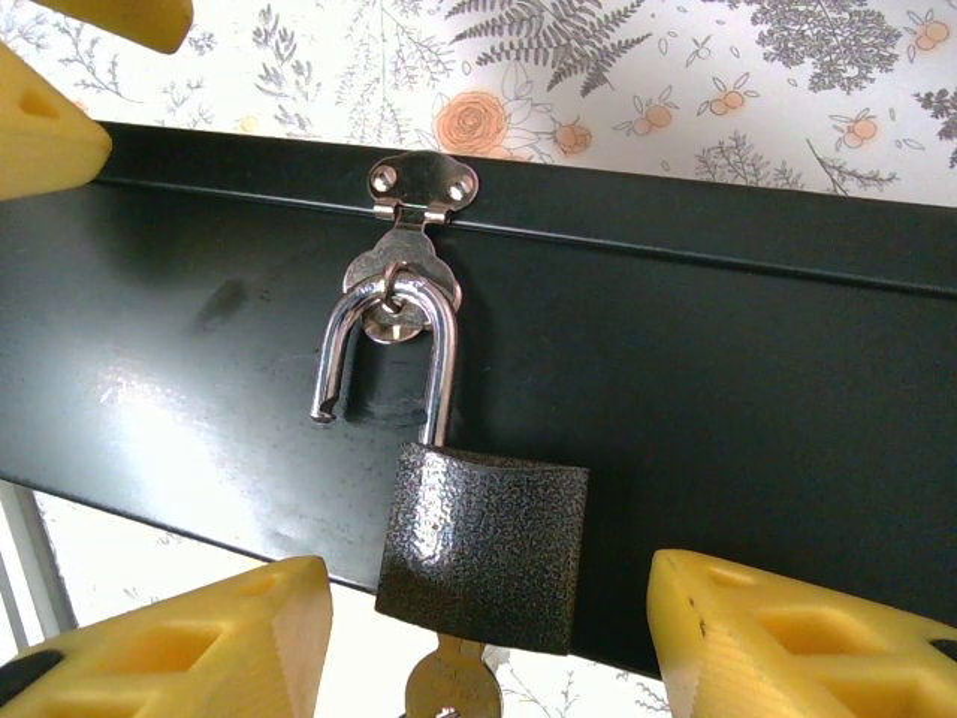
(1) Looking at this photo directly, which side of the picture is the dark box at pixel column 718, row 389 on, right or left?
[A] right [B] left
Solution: [A]
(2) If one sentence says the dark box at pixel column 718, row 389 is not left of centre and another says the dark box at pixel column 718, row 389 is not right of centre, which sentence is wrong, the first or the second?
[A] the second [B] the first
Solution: [A]
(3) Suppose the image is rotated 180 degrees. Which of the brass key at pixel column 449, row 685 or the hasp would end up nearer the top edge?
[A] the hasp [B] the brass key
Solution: [B]
